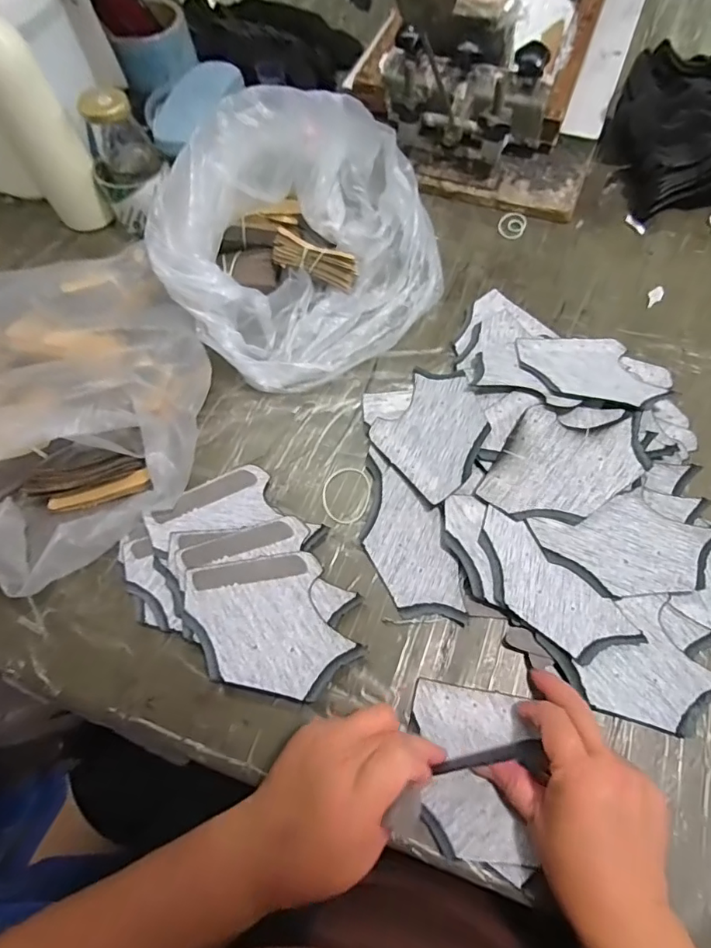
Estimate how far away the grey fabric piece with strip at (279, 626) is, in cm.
38.4
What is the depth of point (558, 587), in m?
0.390
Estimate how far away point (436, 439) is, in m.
0.449
